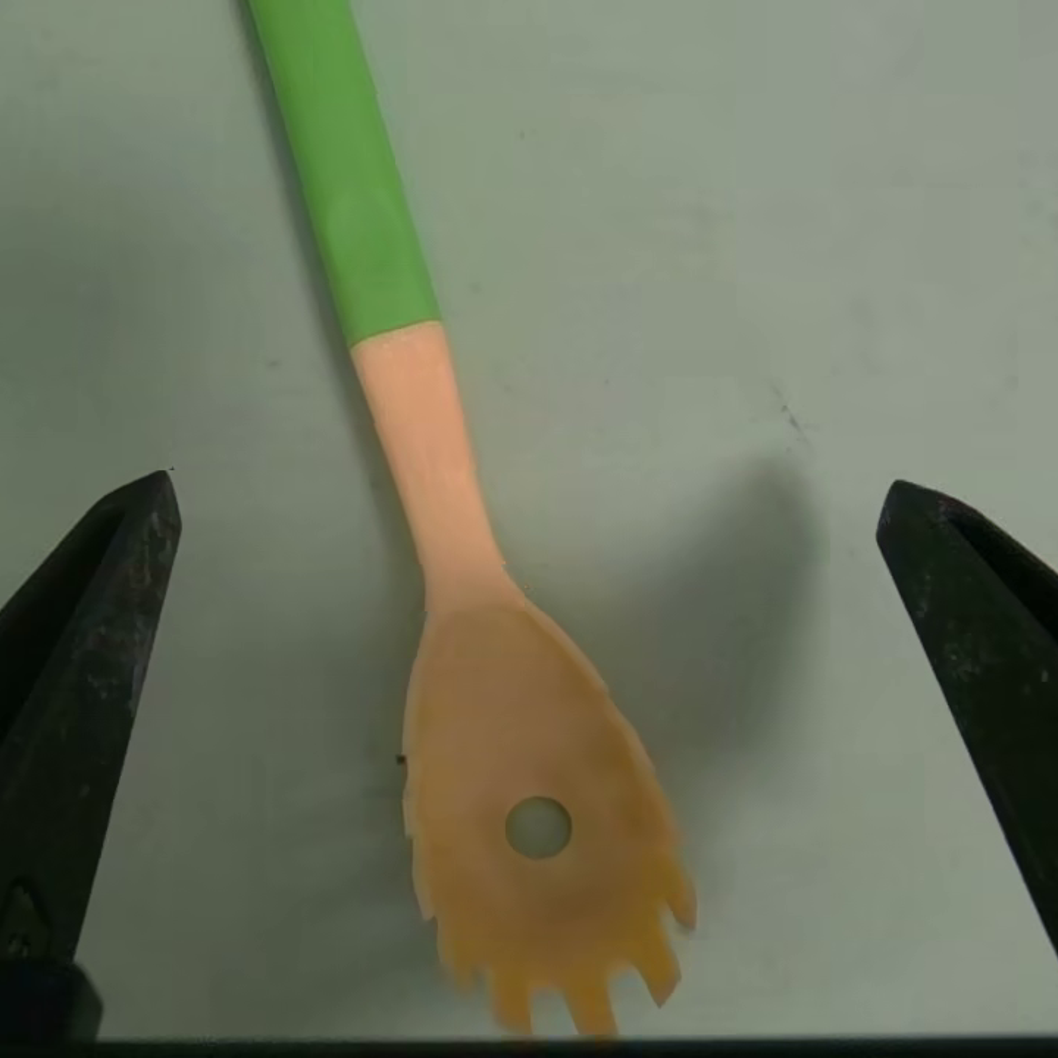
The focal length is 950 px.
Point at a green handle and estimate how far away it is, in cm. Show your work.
Pixel: (332, 130)
Endpoints: (299, 173), (389, 147)
Apparent size = √((389 − 299)² + (173 − 147)²) = 94 px
Real size ≈ 1.4 cm
Distance = focal length × real size / apparent size = 950 × 1.4 / 94 = 14.1 cm
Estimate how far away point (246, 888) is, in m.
0.143
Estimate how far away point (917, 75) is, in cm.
14.7
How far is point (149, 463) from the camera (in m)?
0.147
